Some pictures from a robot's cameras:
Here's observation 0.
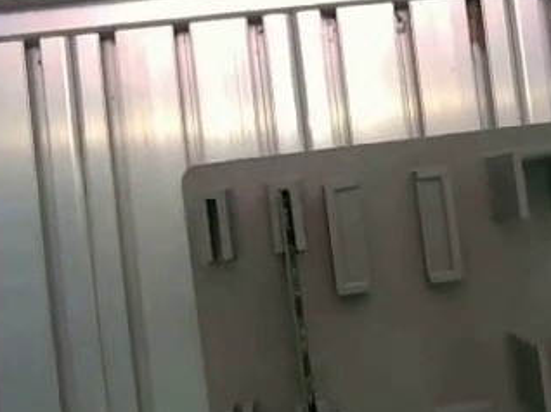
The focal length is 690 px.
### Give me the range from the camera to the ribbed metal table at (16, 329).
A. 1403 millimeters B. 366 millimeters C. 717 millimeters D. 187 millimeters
B

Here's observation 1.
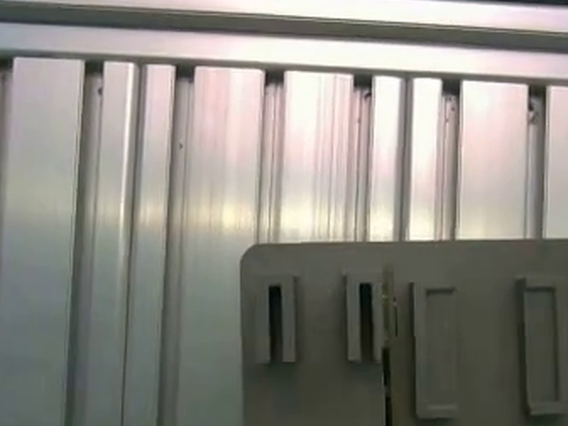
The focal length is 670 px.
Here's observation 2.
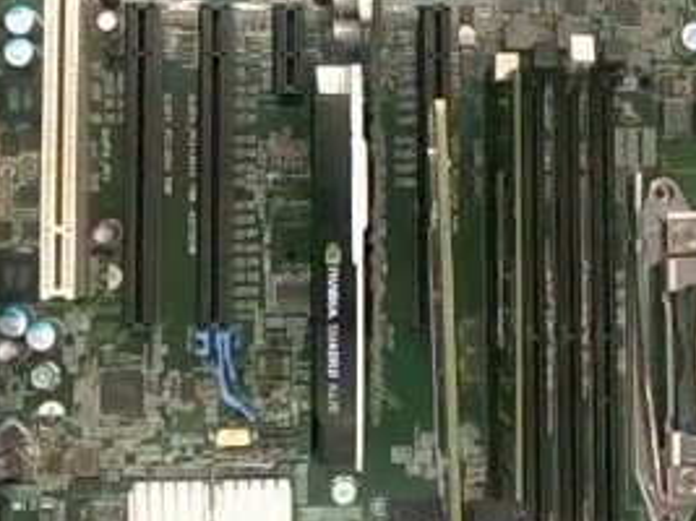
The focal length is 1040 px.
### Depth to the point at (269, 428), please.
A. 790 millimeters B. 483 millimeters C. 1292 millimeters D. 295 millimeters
D

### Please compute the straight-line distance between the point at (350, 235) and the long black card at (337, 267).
7 millimeters

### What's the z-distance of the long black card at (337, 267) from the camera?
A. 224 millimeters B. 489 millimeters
A

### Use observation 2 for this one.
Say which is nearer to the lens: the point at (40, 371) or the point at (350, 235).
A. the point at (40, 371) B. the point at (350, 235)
B

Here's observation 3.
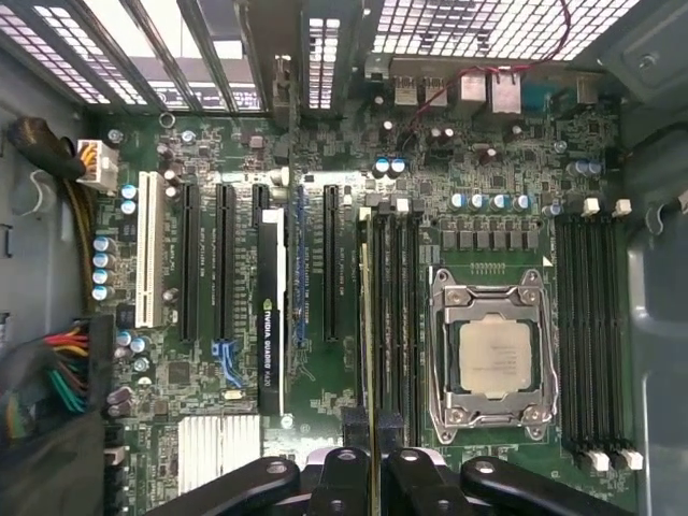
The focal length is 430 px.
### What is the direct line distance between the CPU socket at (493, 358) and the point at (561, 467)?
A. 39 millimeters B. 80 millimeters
B

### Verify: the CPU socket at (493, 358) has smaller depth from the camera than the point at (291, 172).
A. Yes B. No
B

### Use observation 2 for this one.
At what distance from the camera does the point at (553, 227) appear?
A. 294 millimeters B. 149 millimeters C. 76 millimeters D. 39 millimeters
A

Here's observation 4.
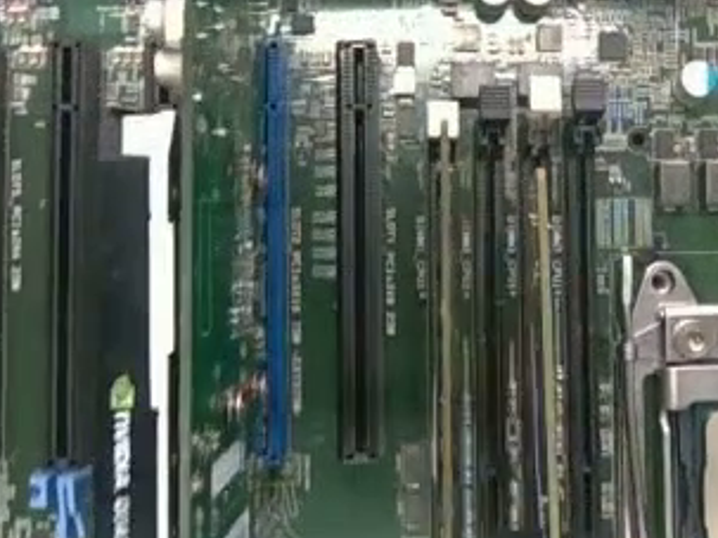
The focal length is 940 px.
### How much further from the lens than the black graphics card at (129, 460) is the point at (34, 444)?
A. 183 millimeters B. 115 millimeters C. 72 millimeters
C

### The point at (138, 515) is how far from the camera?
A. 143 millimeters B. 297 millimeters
A

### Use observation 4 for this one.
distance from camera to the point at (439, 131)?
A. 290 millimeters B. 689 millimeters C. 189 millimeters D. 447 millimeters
C

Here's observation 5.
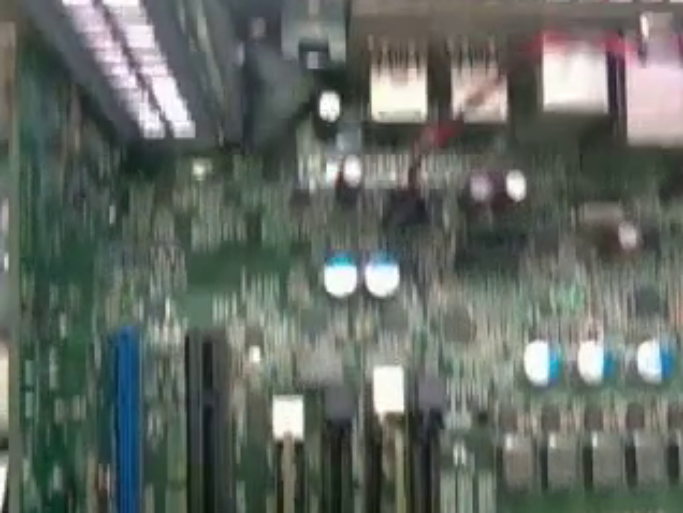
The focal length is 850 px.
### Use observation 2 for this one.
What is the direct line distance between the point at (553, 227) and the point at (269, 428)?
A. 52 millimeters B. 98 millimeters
B

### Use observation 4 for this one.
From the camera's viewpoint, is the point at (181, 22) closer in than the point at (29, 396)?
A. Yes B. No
A

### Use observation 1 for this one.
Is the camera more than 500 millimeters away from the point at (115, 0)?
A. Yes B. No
B

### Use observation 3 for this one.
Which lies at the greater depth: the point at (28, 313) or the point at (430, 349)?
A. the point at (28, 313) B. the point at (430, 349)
B

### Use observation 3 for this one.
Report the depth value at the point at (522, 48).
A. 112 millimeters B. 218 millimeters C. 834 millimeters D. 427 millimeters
B

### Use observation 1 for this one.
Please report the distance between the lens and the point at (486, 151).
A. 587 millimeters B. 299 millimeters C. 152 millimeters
B

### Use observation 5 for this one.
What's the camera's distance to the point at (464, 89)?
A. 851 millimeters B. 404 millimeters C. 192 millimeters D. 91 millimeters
C

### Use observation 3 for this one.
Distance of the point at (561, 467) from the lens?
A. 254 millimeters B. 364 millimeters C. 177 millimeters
A

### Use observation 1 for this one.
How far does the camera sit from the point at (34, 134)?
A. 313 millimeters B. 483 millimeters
A

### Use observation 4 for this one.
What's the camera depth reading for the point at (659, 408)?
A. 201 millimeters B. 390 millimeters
A

